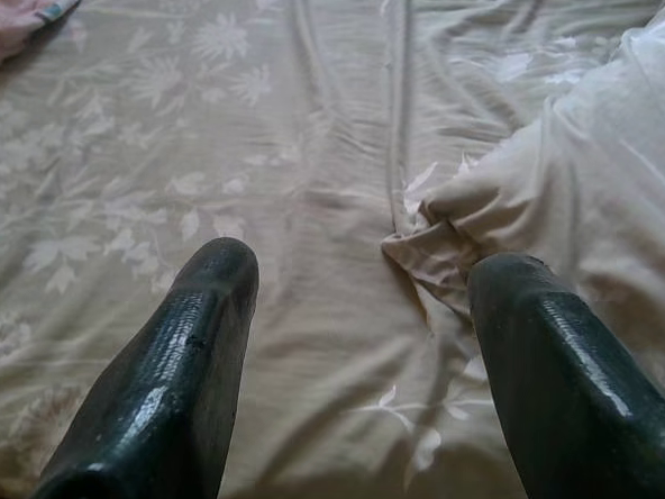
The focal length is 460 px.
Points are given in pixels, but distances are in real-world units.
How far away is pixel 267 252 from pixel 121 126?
270mm

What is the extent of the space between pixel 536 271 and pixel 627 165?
336mm

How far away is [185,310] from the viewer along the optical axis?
0.069 m

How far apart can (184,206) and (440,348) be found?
1.000 feet

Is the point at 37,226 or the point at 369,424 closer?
the point at 369,424

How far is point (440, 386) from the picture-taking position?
0.384 metres

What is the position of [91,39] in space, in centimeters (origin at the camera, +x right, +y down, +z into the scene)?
(-34.4, -30.0, 63.6)

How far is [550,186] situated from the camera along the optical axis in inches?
13.82

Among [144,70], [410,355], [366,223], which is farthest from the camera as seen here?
[144,70]

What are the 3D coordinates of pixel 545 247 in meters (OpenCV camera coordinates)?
(0.162, -0.001, 0.342)

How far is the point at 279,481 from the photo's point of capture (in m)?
0.374

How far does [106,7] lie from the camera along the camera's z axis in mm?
670

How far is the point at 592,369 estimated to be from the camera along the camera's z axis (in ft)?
0.198

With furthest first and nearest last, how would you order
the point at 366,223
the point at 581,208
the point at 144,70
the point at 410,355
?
the point at 144,70 → the point at 366,223 → the point at 410,355 → the point at 581,208

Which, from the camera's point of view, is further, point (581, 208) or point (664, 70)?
point (664, 70)

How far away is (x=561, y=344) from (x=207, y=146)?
0.518m

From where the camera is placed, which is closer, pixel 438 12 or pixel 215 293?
pixel 215 293

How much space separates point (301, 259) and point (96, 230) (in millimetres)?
228

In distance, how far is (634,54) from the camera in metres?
0.436

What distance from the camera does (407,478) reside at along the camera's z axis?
366 millimetres

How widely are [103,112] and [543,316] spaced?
0.621m

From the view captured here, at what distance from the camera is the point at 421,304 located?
0.420 meters

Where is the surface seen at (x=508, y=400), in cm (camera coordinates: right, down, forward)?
(3.3, 2.8, 8.4)
